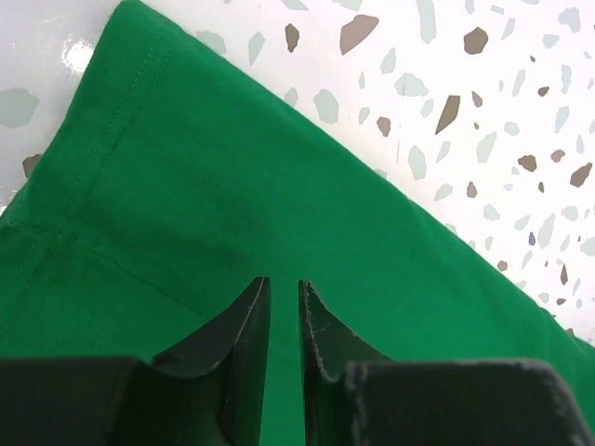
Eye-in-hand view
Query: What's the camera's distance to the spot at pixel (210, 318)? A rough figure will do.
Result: 19 centimetres
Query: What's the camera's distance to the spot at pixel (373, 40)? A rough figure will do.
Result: 19 centimetres
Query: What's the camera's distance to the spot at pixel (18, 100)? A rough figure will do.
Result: 14 centimetres
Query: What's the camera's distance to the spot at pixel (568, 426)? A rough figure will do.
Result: 3 centimetres
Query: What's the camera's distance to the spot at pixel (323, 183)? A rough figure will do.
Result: 19 centimetres
